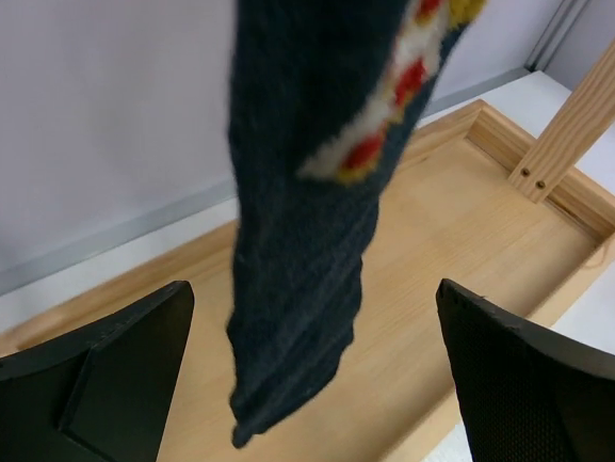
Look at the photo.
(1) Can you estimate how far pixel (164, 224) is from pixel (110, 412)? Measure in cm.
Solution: about 36.5 centimeters
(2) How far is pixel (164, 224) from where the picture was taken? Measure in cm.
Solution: about 43.8 centimeters
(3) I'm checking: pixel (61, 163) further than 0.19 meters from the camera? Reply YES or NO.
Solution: YES
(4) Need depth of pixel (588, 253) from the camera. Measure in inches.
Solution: about 18.1 inches
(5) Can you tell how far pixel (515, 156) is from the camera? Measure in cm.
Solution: about 50.7 centimeters
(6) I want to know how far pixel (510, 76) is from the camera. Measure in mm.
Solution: about 703 millimeters
